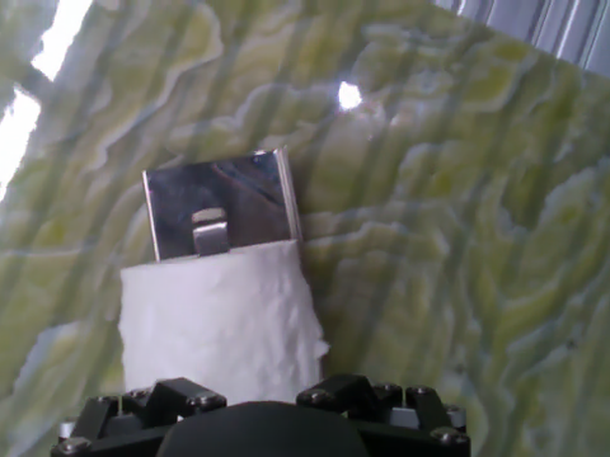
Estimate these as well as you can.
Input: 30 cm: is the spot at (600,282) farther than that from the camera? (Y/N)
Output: Y.
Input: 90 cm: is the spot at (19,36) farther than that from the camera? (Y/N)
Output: N.
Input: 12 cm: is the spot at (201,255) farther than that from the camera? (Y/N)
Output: Y.
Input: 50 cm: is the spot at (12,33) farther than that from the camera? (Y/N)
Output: N.
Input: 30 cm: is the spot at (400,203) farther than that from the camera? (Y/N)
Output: Y.
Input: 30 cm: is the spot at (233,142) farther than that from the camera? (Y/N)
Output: Y.
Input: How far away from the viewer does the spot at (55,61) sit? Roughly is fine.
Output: 39 cm.
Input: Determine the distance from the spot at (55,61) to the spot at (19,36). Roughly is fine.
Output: 3 cm.
